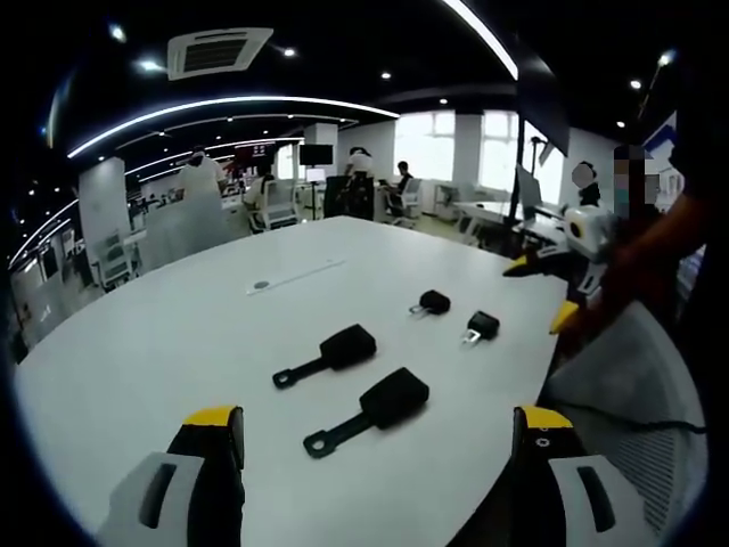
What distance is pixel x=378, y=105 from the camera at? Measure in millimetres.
The camera is 4453 millimetres from pixel x=378, y=105.
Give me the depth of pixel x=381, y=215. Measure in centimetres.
I'd estimate 450.8 centimetres.
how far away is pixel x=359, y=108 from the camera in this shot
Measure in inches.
Roughly 175.1 inches from the viewpoint.
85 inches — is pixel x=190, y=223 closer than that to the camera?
yes
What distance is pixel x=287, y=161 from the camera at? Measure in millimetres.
That's 5508 millimetres.
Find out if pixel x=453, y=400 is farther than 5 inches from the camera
yes
